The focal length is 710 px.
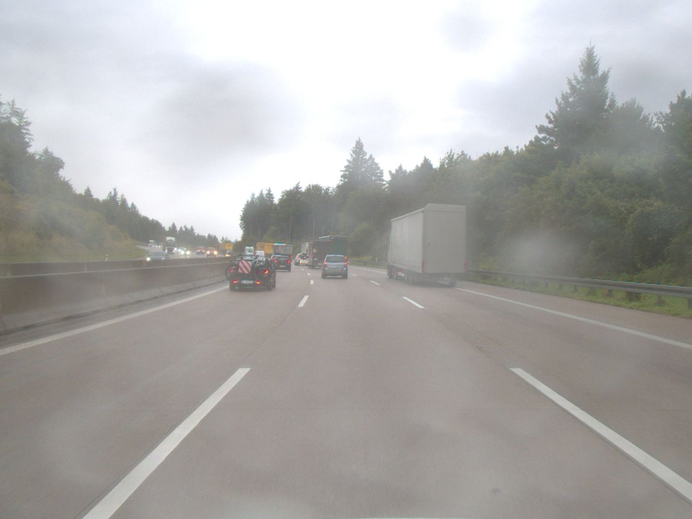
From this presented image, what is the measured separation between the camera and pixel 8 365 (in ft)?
34.3

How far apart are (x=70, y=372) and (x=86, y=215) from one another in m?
5.82

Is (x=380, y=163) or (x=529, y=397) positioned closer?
(x=529, y=397)

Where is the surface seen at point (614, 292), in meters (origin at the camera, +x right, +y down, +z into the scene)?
(10.21, 1.19, 26.52)

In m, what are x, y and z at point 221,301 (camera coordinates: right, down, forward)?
(-4.25, 1.37, 24.51)

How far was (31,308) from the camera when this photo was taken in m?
14.6

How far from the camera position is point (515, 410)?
7.20m

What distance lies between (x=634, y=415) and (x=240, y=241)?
22.9 m

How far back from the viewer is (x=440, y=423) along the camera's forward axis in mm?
6656

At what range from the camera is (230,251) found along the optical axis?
2857 cm

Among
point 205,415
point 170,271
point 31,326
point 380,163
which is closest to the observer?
point 205,415

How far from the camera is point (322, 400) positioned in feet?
25.8

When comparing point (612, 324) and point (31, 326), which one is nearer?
point (31, 326)

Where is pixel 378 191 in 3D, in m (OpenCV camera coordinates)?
(1.68, -3.34, 36.47)

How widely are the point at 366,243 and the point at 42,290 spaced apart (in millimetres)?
22603

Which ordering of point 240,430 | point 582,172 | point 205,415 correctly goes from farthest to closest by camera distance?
point 582,172 → point 205,415 → point 240,430

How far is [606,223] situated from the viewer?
36695 millimetres

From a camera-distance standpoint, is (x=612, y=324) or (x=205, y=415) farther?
(x=612, y=324)

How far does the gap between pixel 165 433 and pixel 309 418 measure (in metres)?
1.39

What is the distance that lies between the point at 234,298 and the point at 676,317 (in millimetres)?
16621

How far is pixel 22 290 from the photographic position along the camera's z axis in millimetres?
14548

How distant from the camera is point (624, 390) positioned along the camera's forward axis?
831 centimetres

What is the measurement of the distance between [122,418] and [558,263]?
39313mm
